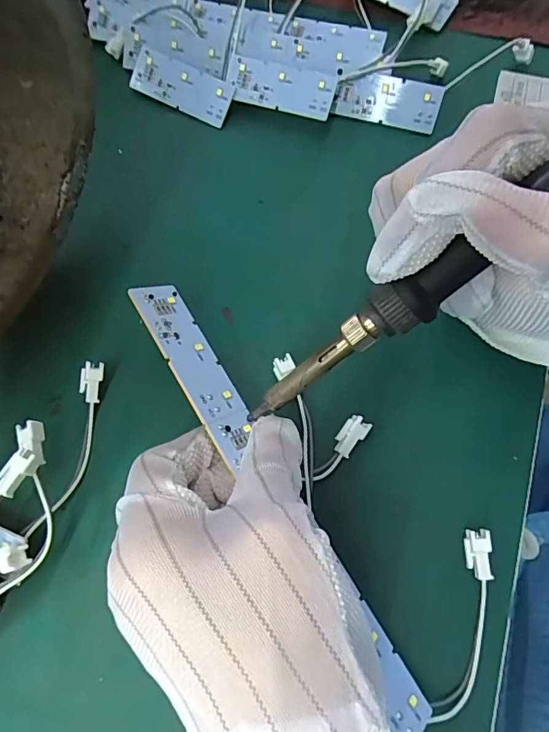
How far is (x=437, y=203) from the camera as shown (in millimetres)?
136

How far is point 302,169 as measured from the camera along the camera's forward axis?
10.95 inches

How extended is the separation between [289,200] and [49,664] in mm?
246

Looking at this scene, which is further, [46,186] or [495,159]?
[46,186]

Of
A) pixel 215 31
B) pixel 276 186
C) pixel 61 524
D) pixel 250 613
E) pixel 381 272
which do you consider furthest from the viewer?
pixel 215 31

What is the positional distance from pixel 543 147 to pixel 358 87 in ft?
0.575

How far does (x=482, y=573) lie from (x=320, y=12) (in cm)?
34.5

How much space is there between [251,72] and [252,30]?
4.1 centimetres

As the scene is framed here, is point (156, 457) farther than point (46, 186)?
No

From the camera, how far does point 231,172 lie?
28.2cm

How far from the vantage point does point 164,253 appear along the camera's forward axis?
0.266 m

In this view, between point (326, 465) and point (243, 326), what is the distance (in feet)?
0.264

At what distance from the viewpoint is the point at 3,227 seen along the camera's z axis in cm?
23.5

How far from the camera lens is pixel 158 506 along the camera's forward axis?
0.157 m

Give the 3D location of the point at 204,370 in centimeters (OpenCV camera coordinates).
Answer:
(-2.9, 0.2, 20.5)

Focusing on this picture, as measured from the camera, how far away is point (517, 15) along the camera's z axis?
0.322 m

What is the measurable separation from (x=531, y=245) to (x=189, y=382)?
0.129m

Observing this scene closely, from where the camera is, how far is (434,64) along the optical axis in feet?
0.938

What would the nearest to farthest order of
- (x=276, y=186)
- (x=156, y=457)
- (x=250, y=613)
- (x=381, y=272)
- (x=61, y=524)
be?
(x=250, y=613) < (x=381, y=272) < (x=156, y=457) < (x=61, y=524) < (x=276, y=186)

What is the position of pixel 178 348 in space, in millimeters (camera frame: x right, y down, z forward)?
(-40, -7, 203)

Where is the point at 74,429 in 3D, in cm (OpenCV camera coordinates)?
(-9.4, 3.0, 22.9)

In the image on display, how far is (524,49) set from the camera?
29.0 cm
